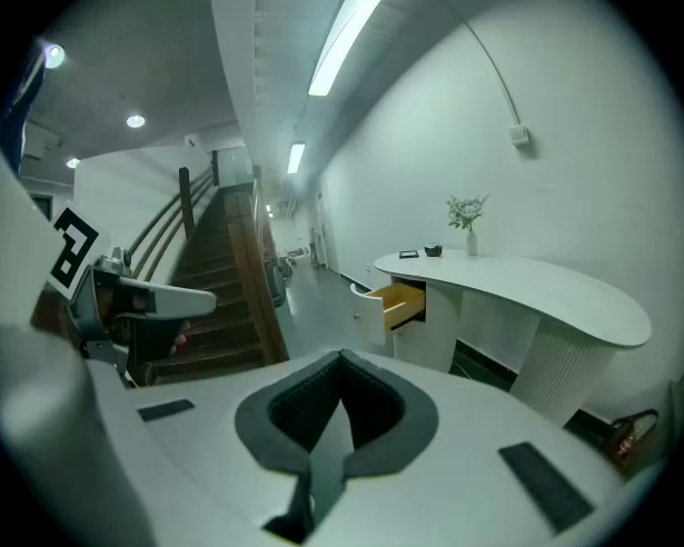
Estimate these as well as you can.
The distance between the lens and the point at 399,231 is 1474 mm.
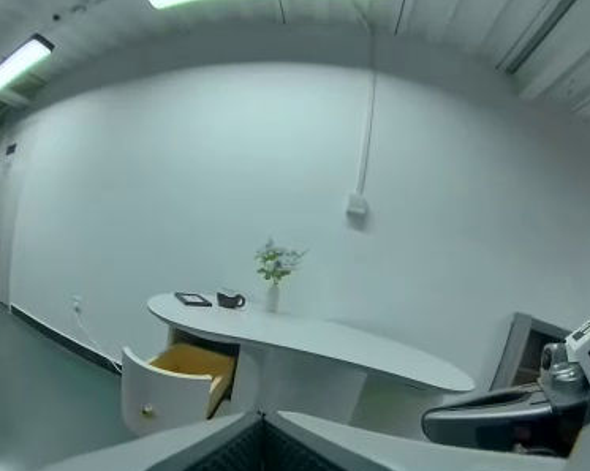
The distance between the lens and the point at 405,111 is 1304 mm.
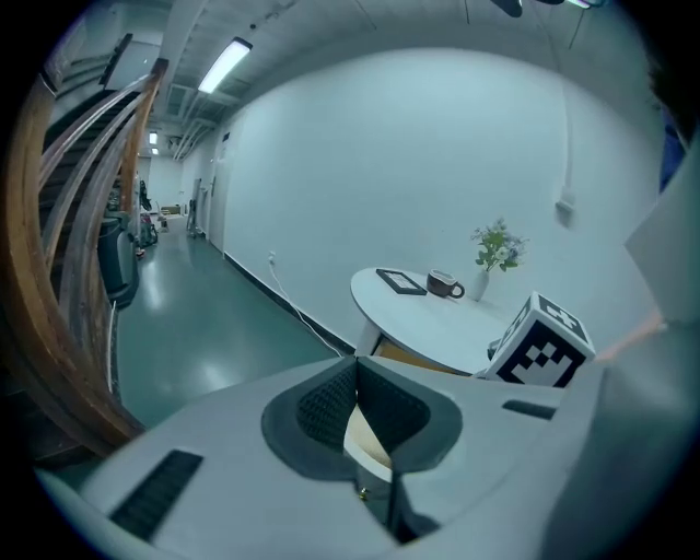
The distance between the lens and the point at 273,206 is 1250 mm.
